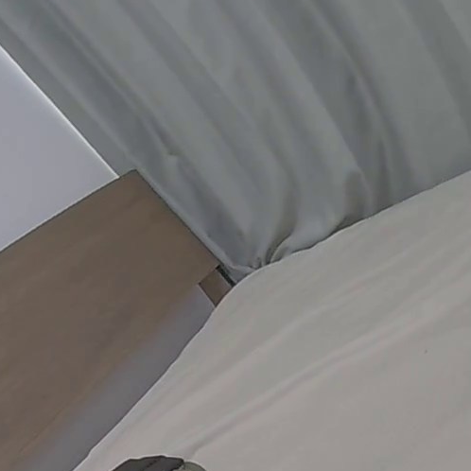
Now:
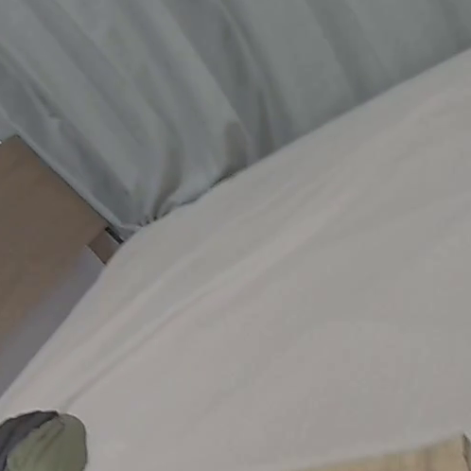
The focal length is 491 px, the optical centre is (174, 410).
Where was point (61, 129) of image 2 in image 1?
[180, 167]
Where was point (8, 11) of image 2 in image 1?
[133, 49]
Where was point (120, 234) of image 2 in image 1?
[232, 274]
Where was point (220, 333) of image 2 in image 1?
[360, 401]
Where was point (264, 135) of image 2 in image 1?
[383, 186]
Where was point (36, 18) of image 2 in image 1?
[161, 58]
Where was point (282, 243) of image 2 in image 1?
[419, 311]
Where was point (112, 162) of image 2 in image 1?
[228, 203]
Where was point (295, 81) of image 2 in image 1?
[419, 135]
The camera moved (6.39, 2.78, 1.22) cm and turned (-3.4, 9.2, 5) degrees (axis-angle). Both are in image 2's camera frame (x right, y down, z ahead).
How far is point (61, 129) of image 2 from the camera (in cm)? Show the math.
Same point in image 1: (180, 167)
Lens distortion: too large to triangulate
Depth ≈ 126.4 cm
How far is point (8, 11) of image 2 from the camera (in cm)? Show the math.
Same point in image 1: (133, 49)
Lens distortion: too large to triangulate
Depth ≈ 102.3 cm
